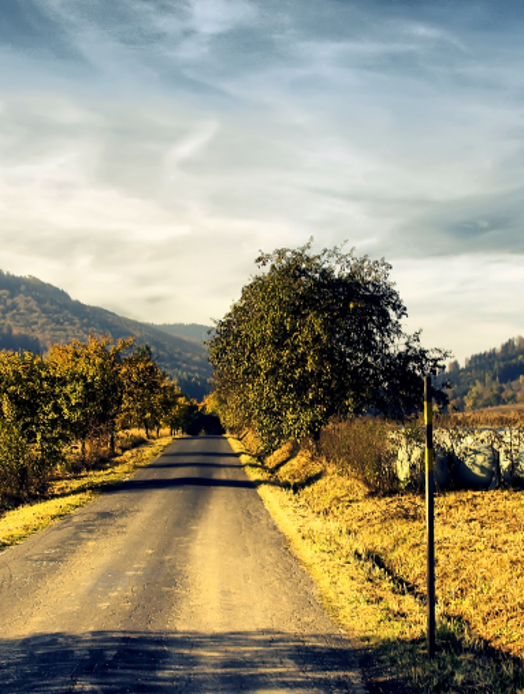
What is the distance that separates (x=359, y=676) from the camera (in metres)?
7.01

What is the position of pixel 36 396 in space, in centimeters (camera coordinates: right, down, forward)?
(-809, 182, 2413)

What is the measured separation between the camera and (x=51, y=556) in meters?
13.1

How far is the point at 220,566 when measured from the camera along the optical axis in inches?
492

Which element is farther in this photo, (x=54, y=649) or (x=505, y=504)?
(x=505, y=504)

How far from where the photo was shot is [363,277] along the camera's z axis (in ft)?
84.2

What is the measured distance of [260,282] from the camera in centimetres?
2675

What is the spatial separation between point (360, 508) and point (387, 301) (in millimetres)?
9285

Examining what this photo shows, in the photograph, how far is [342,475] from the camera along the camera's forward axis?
80.9 feet

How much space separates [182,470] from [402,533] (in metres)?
21.3

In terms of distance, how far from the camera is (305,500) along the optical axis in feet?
75.8

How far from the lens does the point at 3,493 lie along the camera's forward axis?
22597 mm

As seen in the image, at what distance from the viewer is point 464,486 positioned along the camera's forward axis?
21.5 metres

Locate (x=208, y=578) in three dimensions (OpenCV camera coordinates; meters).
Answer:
(-0.92, 3.98, 11.49)

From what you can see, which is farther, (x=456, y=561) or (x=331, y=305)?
(x=331, y=305)

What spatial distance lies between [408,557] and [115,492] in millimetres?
14778

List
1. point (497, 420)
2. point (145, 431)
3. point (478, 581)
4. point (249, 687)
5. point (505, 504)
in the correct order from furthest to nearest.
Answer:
point (145, 431), point (497, 420), point (505, 504), point (478, 581), point (249, 687)

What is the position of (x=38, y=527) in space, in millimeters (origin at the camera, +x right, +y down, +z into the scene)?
(-5588, 4554, 16737)

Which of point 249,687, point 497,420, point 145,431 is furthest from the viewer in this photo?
point 145,431

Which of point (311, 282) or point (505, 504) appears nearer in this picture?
point (505, 504)

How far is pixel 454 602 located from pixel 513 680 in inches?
114

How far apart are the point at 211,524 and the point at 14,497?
892cm

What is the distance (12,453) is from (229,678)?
18053 millimetres
